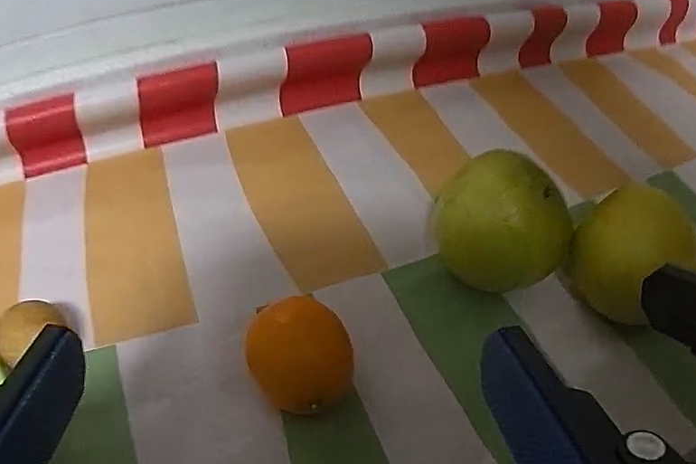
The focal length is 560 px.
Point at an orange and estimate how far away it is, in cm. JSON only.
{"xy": [299, 355], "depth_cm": 15.2}
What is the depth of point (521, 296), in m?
0.190
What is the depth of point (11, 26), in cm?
23.6
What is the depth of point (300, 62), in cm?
26.4
